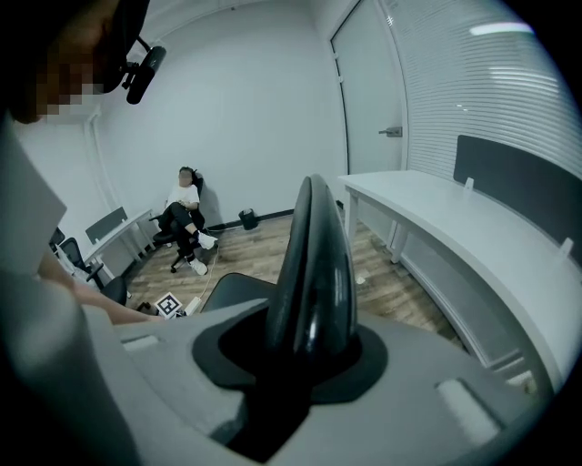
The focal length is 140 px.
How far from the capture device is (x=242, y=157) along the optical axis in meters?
1.606

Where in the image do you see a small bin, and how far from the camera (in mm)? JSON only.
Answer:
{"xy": [247, 219], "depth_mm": 1927}

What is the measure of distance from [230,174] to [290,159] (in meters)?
0.835

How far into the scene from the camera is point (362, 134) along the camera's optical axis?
3.774 feet

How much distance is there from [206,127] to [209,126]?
44 millimetres

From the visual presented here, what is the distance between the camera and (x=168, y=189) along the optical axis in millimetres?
1632

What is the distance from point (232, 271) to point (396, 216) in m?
1.374

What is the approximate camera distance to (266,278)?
115.8cm

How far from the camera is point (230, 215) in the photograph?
2.005 metres

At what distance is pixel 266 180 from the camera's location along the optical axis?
1808 mm

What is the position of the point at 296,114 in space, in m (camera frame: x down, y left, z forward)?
(-1.477, -0.061, 1.398)

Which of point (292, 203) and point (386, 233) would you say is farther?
point (292, 203)

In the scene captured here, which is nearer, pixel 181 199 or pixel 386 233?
pixel 386 233

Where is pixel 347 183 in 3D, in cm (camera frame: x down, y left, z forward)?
(-22.8, -25.7, 58.8)

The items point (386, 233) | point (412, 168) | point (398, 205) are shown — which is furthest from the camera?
point (386, 233)

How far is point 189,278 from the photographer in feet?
4.108

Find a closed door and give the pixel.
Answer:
[373,101]

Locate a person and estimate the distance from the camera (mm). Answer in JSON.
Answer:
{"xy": [184, 214], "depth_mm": 1099}

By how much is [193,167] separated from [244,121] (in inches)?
36.32

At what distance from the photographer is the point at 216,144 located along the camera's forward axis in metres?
1.468
